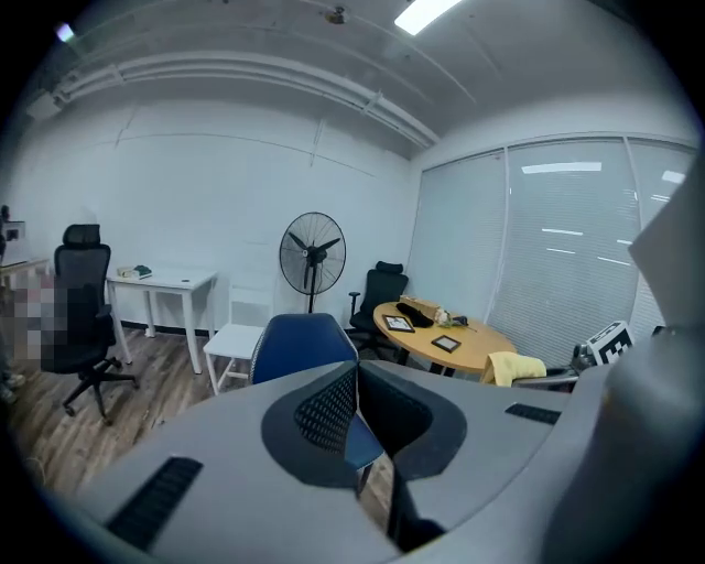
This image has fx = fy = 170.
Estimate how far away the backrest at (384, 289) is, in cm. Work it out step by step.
Physical span ~ 46.0 cm
Endpoints: (366, 285), (402, 293)
Span in the image = sqrt((402 - 366)**2 + (293 - 285)**2) = 37 px
Distance from the camera = focal length * physical span / span in the image = 170 * 46.0 / 37 = 211.4 cm
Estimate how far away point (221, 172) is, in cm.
118.8
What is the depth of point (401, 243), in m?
2.129
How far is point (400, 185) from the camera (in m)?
2.069
